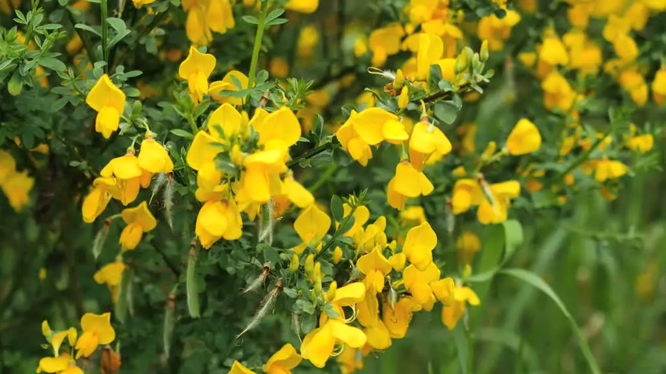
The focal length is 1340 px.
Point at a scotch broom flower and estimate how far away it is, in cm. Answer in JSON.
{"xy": [106, 106], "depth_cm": 46.8}
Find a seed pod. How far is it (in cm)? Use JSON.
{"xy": [192, 282], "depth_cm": 49.6}
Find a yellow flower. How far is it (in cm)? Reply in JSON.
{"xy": [370, 132], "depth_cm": 45.4}
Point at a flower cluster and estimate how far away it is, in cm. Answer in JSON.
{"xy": [75, 353], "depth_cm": 53.9}
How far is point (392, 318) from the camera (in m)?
0.483
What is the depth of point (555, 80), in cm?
60.9
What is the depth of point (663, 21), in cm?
66.0
